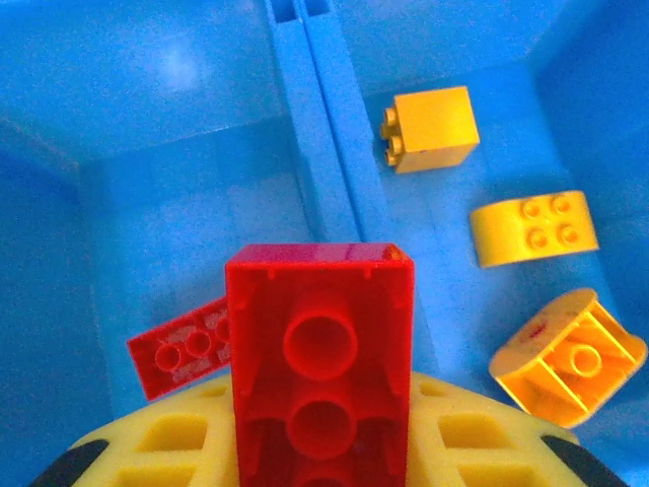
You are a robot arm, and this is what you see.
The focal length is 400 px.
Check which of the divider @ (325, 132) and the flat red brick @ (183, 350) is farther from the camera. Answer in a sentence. Ranking the divider @ (325, 132) and the flat red brick @ (183, 350) by depth, the farther comes out as the flat red brick.
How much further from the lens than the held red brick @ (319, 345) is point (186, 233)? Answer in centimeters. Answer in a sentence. The difference in camera distance, point (186, 233) minus the held red brick @ (319, 345), is 16.3 centimetres.
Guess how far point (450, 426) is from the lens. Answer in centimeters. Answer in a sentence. Point (450, 426) is at a depth of 6.6 centimetres.
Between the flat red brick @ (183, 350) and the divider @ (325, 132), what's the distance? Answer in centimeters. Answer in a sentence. The actual distance between the flat red brick @ (183, 350) and the divider @ (325, 132) is close to 13.0 centimetres.
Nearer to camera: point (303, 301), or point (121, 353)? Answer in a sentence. Between point (121, 353) and point (303, 301), the nearer to the camera turns out to be point (303, 301).
